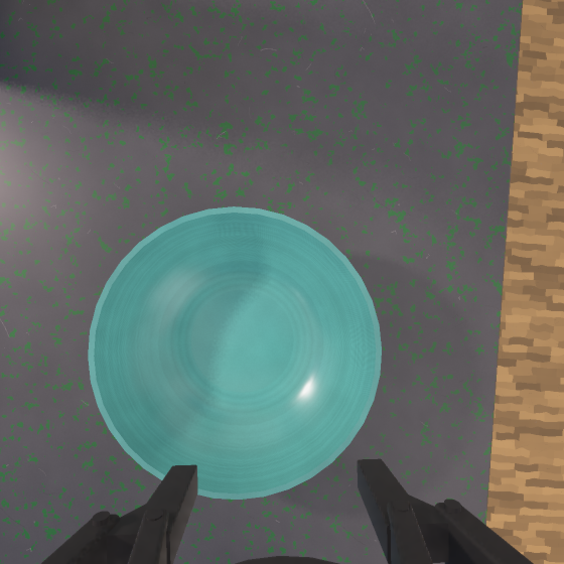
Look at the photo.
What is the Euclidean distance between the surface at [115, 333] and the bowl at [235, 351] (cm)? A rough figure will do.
approx. 7 centimetres
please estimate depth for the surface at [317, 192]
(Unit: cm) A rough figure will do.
approx. 23 centimetres
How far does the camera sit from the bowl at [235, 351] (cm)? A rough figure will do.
approx. 23 centimetres
